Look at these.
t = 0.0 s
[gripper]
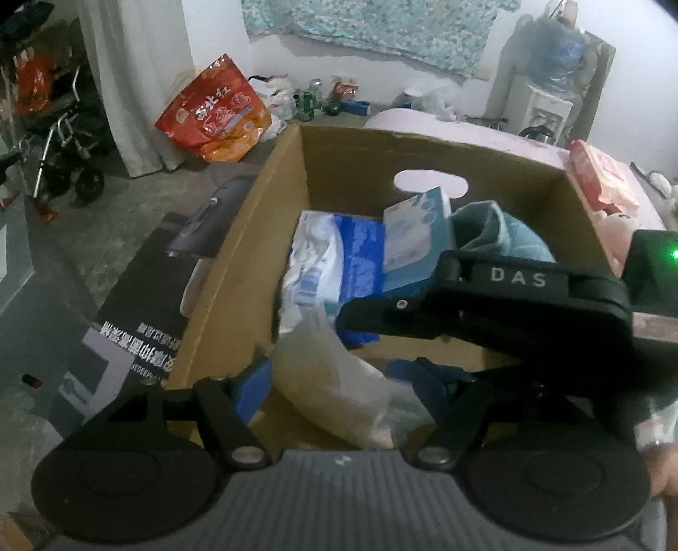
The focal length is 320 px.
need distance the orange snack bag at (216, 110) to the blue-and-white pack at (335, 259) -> roughly 1.107 metres
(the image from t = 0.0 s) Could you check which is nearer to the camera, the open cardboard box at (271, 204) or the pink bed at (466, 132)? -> the open cardboard box
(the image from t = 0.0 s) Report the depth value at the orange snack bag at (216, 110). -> roughly 1.022 metres
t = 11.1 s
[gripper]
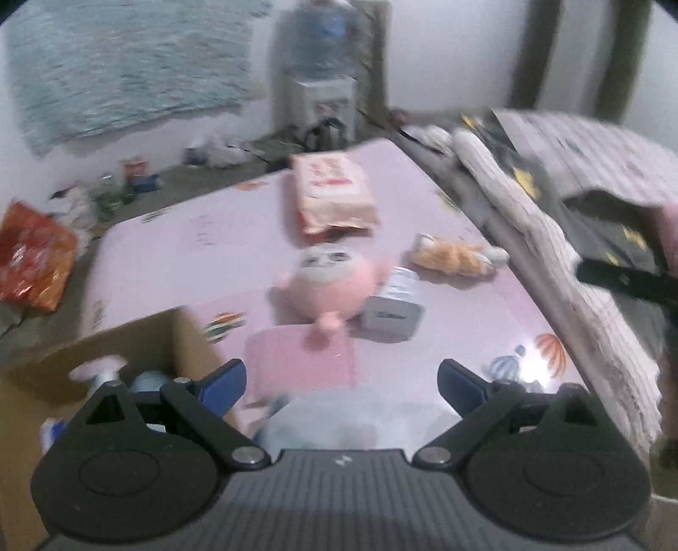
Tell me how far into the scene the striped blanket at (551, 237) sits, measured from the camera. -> roughly 0.379 metres
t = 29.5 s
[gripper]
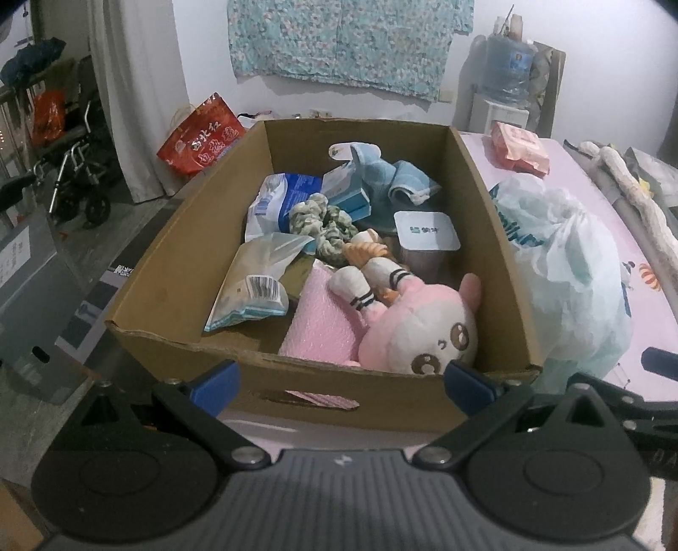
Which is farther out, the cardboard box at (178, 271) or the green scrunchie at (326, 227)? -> the green scrunchie
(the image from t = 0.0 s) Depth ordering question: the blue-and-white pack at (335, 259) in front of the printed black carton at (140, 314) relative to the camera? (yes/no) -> yes
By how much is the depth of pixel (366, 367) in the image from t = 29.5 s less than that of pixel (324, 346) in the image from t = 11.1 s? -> 0.106 metres
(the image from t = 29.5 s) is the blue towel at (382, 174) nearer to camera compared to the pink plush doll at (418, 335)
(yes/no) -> no
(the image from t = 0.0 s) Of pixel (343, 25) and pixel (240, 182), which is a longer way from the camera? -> pixel (343, 25)
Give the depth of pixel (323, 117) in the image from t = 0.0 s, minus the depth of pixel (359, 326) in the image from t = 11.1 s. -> 1.044 metres
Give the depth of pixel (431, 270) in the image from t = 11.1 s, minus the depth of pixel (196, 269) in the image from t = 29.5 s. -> 0.140 metres
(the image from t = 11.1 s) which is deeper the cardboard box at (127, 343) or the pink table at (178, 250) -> the pink table
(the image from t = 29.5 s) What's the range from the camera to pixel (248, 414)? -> roughly 0.248 metres
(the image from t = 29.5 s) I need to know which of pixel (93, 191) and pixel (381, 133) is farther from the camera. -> pixel (93, 191)
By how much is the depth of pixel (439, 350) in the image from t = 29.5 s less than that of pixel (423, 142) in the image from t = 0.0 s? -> 0.066 metres
